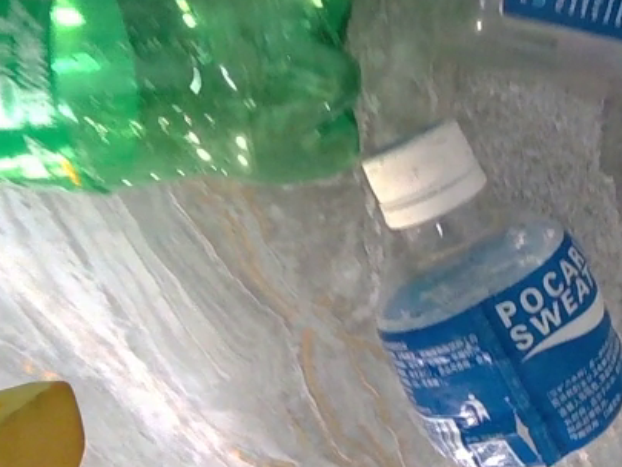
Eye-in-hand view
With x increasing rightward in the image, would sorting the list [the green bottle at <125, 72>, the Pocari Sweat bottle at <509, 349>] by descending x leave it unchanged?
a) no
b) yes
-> a
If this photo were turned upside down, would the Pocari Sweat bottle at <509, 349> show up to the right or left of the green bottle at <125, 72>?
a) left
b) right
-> a
